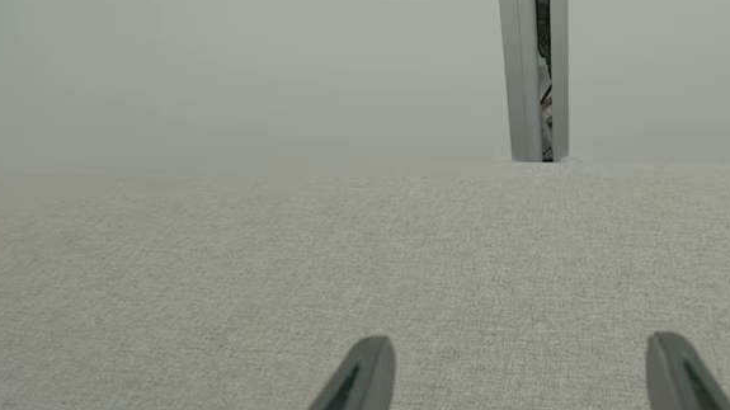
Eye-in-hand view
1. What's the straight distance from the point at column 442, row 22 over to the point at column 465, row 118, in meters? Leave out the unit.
0.102
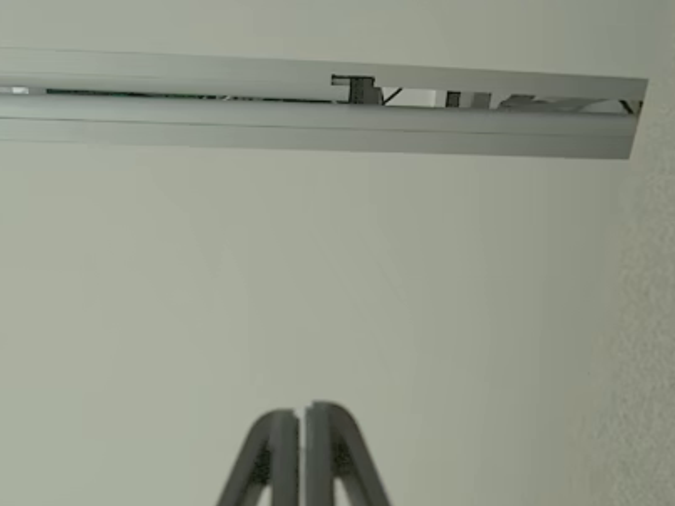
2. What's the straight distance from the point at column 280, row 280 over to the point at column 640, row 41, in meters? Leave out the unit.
0.349
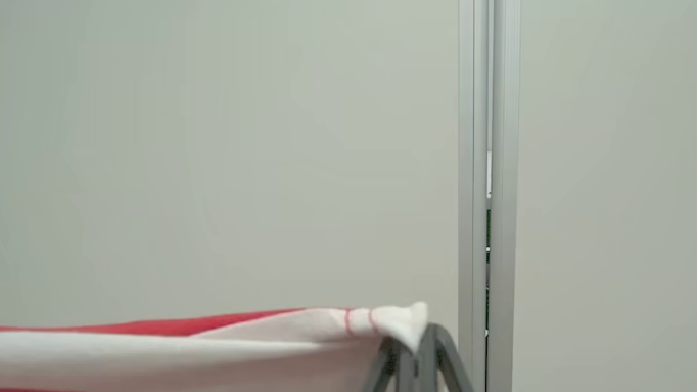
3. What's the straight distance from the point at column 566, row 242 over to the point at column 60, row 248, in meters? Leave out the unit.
0.770
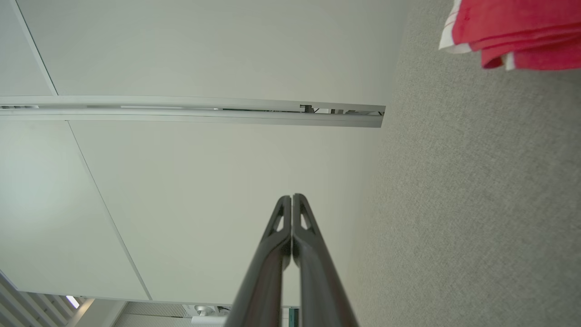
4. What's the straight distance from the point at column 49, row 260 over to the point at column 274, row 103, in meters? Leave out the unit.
1.240
